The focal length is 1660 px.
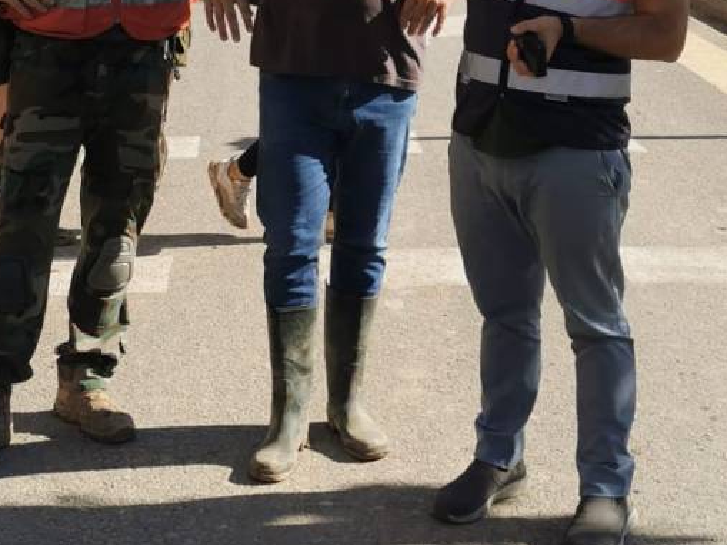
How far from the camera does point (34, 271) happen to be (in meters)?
4.65

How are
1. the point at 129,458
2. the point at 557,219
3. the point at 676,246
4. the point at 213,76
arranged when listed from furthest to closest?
the point at 213,76, the point at 676,246, the point at 129,458, the point at 557,219

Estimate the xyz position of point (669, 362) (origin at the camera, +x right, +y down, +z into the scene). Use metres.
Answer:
(1.02, 0.30, 5.57)

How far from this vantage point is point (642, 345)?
5.75 metres

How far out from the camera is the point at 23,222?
4630 millimetres

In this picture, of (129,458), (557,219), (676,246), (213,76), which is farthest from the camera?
(213,76)

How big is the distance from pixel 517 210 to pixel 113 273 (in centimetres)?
133

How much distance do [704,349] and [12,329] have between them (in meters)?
2.41

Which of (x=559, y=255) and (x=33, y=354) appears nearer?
(x=559, y=255)

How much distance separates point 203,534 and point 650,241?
3.38 m

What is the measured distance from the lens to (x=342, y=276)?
4671mm

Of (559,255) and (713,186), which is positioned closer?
(559,255)

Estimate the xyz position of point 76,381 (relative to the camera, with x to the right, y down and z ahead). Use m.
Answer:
(-0.85, 0.32, 4.91)

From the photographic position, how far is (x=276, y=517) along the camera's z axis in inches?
171

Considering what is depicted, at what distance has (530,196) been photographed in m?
4.03

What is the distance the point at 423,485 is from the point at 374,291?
1.84 feet

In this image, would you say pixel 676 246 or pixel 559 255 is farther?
pixel 676 246

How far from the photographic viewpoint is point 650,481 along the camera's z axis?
4592 millimetres

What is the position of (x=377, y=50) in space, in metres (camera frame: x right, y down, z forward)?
(0.04, -0.60, 4.44)

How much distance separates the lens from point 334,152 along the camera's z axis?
4634 millimetres

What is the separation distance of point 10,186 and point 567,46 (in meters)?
1.66

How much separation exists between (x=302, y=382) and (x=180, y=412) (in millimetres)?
597

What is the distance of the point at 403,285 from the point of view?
646 cm
